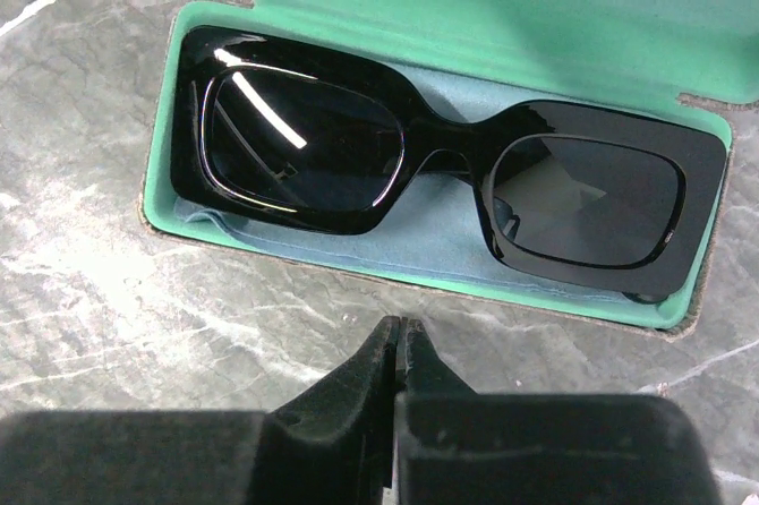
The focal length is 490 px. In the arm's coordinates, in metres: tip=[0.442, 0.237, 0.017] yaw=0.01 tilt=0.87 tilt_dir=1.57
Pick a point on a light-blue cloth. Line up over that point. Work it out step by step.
Light-blue cloth: at (427, 244)
Spot straight below the gripper: (402, 328)
Error right in the picture ≈ 0.007 m
Error up in the picture ≈ 0.026 m
Picture right, in the arm's axes = (cos(yaw), sin(yaw)) = (cos(0.01), sin(0.01)) = (1.000, 0.010)
Picture up, in the arm's axes = (-sin(yaw), cos(yaw)) = (-0.010, 1.000)
Move = error right * picture right + error up * picture up = 0.007 * (1.000, 0.010) + 0.026 * (-0.010, 1.000) = (0.007, 0.026) m
Target = tip + move = (0.442, 0.237) + (0.007, 0.026) = (0.449, 0.263) m
Length of the move = sqrt(0.007^2 + 0.026^2) = 0.027 m
Lined up before the move (within 0.02 m)? 0.027 >= 0.02, so no
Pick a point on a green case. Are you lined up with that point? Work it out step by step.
Green case: at (621, 53)
Spot straight below the gripper: (402, 328)
Error right in the picture ≈ 0.056 m
Error up in the picture ≈ 0.072 m
Picture right, in the arm's axes = (cos(yaw), sin(yaw)) = (cos(0.01), sin(0.01)) = (1.000, 0.010)
Picture up, in the arm's axes = (-sin(yaw), cos(yaw)) = (-0.010, 1.000)
Move = error right * picture right + error up * picture up = 0.056 * (1.000, 0.010) + 0.072 * (-0.010, 1.000) = (0.055, 0.073) m
Target = tip + move = (0.442, 0.237) + (0.055, 0.073) = (0.497, 0.310) m
Length of the move = sqrt(0.055^2 + 0.073^2) = 0.091 m
Lined up (within 0.02 m)? 0.091 >= 0.02, so no
